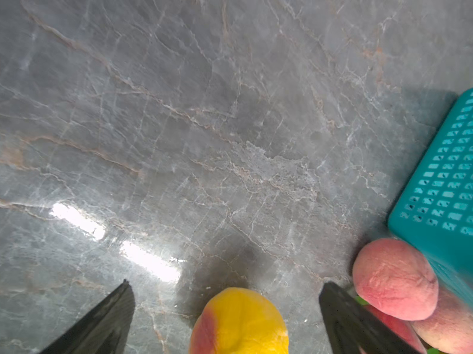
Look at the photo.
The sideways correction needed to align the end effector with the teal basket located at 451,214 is 22.2 cm right.
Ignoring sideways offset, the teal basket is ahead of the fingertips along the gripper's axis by 9.7 cm.
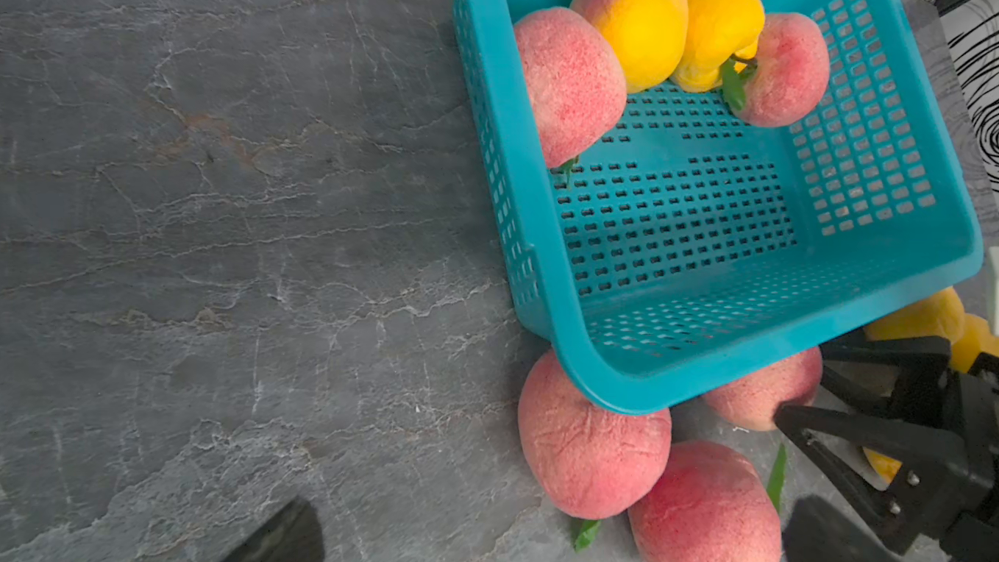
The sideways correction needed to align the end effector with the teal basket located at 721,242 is 12.5 cm right.
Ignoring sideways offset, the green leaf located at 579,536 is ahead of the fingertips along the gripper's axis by 10.3 cm.
